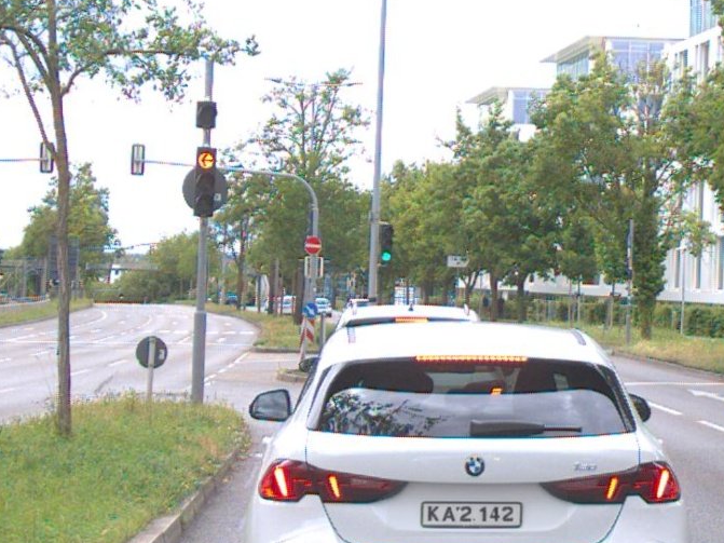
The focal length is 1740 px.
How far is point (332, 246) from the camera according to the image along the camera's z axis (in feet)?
213

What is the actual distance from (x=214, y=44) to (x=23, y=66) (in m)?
1.81

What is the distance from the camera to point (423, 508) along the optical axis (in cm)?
645

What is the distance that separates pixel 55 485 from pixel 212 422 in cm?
683

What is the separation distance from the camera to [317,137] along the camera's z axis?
76.6m

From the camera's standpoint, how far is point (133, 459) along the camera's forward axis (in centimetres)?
1449

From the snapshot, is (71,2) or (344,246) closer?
(71,2)

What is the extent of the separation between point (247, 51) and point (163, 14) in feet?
2.77

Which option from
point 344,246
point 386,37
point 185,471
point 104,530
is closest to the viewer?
point 104,530

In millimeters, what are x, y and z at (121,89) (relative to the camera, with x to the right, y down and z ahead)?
(-2065, -1496, 15203)

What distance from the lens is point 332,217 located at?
64.8 meters

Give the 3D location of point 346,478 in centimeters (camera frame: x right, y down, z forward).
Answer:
(-6, 75, 660)

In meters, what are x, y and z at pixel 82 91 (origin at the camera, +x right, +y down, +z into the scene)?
(-2.59, -1.60, 16.42)

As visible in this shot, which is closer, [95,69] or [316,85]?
[95,69]

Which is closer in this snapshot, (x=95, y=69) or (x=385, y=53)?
(x=95, y=69)

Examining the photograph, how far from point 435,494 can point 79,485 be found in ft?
22.5

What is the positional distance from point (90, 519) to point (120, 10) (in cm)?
591

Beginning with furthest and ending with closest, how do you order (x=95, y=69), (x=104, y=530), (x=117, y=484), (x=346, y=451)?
(x=95, y=69), (x=117, y=484), (x=104, y=530), (x=346, y=451)

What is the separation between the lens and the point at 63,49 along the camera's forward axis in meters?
14.0

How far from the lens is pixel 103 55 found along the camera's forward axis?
15.6 m

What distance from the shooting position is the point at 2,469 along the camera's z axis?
45.1 ft

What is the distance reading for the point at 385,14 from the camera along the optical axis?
3896cm

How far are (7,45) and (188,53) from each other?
1968mm
